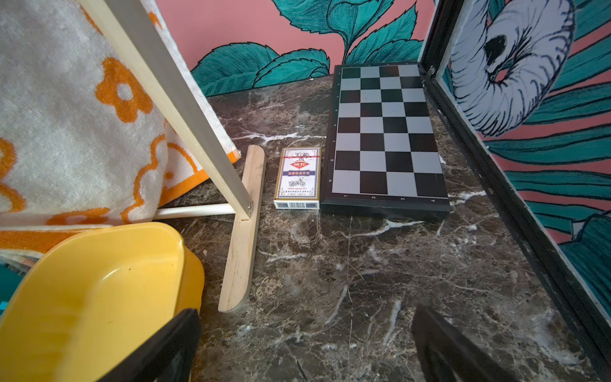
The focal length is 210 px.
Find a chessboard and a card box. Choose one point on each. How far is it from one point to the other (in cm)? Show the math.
Chessboard: pixel (387, 132), depth ≈ 29.3 cm
Card box: pixel (298, 177), depth ≈ 28.8 cm
Gap across the image ≈ 13.5 cm
Depth gap = 29.3 - 28.8 = 0.5 cm
Distance = sqrt(gap across the image^2 + depth gap^2) = sqrt(13.5^2 + 0.5^2) = 13.5 cm
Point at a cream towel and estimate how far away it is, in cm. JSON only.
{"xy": [66, 115], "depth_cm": 16.2}
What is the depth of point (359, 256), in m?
0.24
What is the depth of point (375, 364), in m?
0.20
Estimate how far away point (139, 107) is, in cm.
21.2
